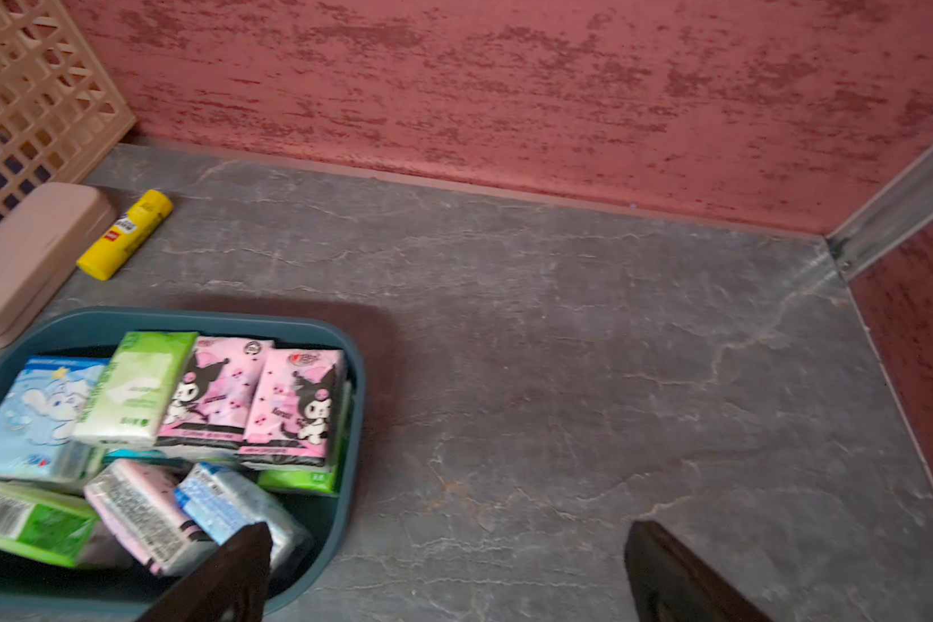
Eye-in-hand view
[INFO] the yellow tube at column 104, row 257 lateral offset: Left 316 mm
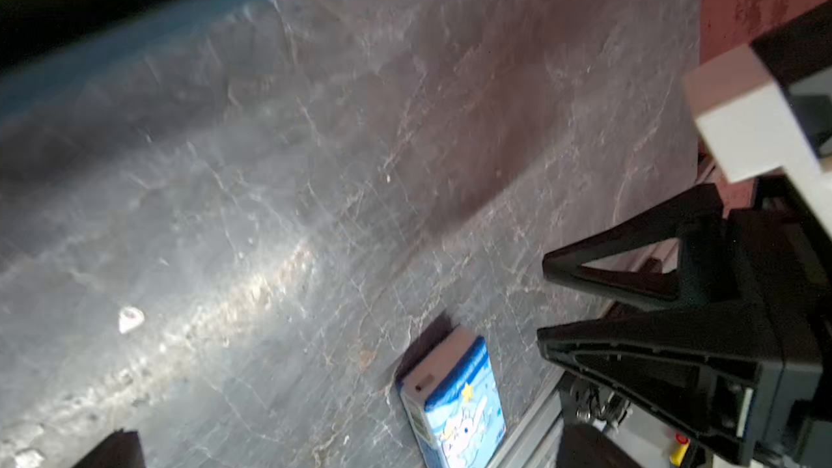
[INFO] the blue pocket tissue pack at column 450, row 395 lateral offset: Right 51 mm
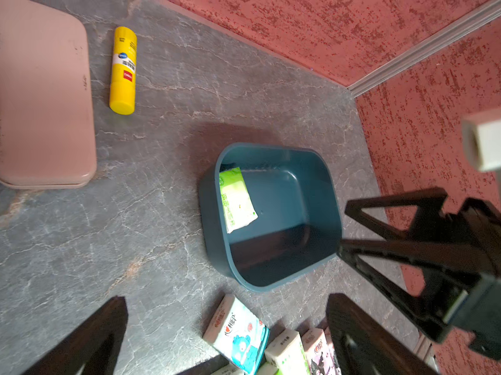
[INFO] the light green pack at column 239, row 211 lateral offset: Right 16 mm
